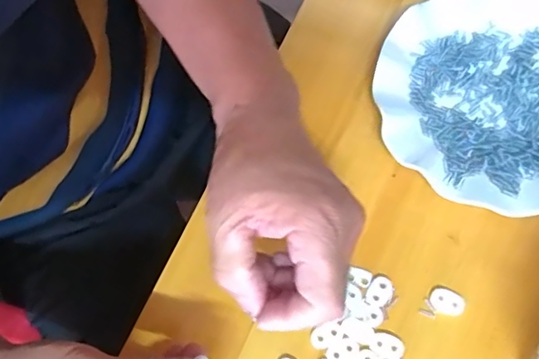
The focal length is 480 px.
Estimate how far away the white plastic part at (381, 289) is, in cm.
34.3
